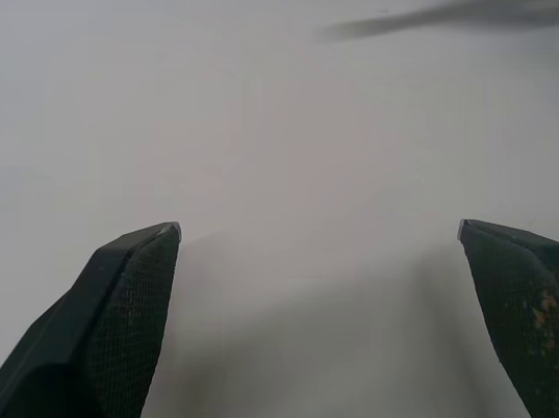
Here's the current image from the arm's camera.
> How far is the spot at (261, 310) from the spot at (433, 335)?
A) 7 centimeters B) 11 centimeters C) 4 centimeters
C) 4 centimeters
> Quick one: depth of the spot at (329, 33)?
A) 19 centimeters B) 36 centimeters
A) 19 centimeters
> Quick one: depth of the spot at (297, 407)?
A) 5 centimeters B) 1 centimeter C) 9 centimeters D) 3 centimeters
C) 9 centimeters
